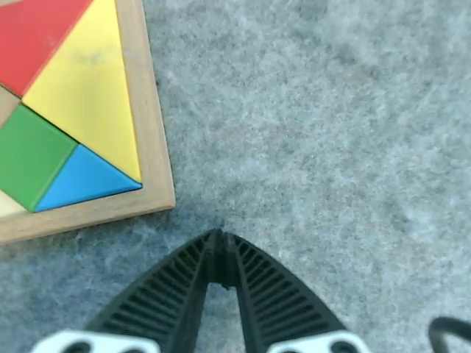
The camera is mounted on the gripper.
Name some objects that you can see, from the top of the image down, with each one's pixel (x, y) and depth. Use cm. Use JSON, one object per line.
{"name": "red triangle block", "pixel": [32, 31], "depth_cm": 14.9}
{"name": "yellow triangle block", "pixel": [82, 90], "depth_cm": 14.2}
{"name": "wooden tangram tray", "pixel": [82, 139], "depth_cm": 13.8}
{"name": "green square block", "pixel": [33, 151], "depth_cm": 14.0}
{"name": "blue triangle block", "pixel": [85, 176], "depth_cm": 13.6}
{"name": "yellow triangle block", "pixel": [9, 207], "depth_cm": 14.2}

